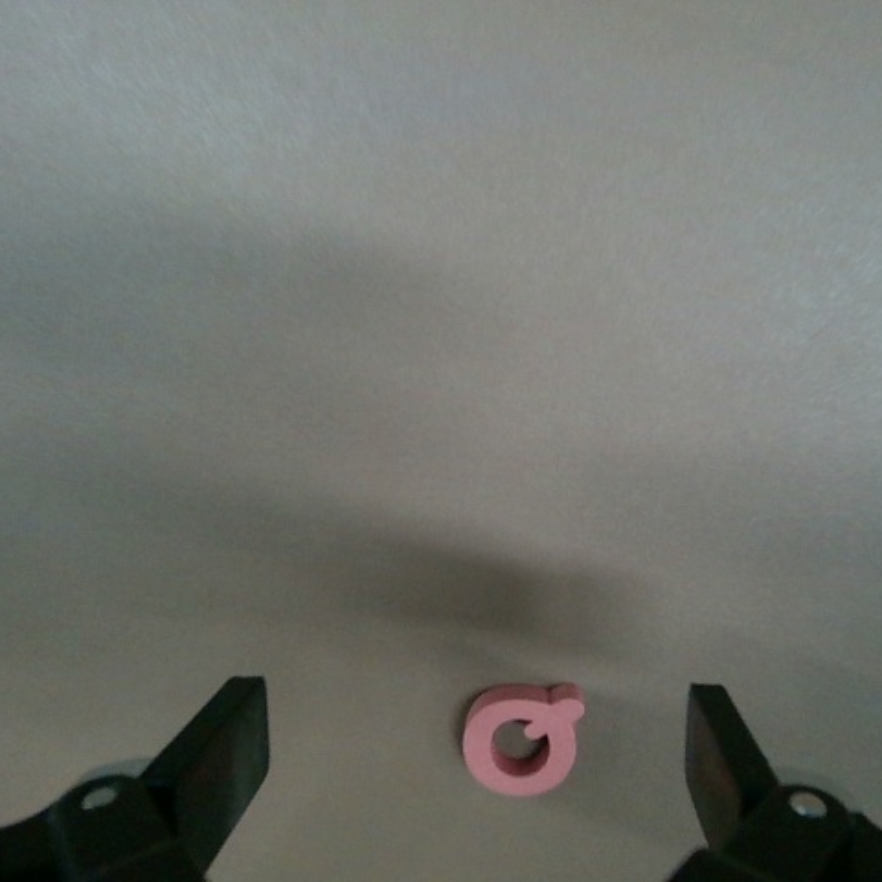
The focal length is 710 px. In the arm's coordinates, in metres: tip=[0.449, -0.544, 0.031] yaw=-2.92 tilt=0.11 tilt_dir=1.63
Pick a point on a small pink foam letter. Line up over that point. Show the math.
Small pink foam letter: at (548, 712)
Spot straight below the gripper: (490, 636)
Error right in the picture ~ 0.016 m
Error up in the picture ~ -0.021 m
Picture right, in the arm's axes = (cos(yaw), sin(yaw)) = (cos(-2.92), sin(-2.92)) = (-0.976, -0.220)
Picture up, in the arm's axes = (-sin(yaw), cos(yaw)) = (0.220, -0.976)
Move = error right * picture right + error up * picture up = 0.016 * (-0.976, -0.220) + (-0.021) * (0.220, -0.976) = (-0.020, 0.017) m
Target = tip + move = (0.449, -0.544) + (-0.020, 0.017) = (0.429, -0.527) m
Length of the move = sqrt((-0.020)**2 + 0.017**2) = 0.026 m
Lined up before the move (within 0.02 m)? 0.026 >= 0.02, so no
